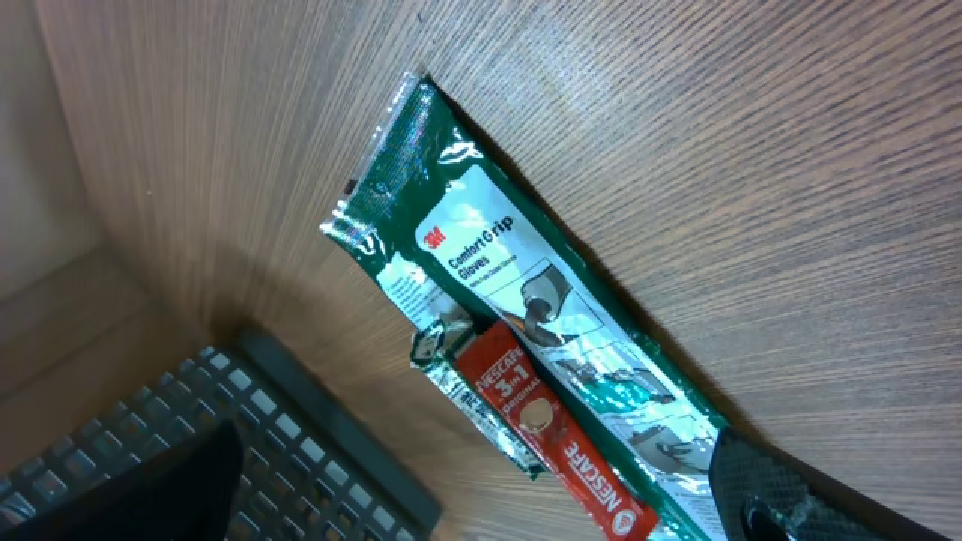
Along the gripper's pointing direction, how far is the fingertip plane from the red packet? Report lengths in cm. 12.8 cm.
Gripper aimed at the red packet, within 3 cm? Nope.
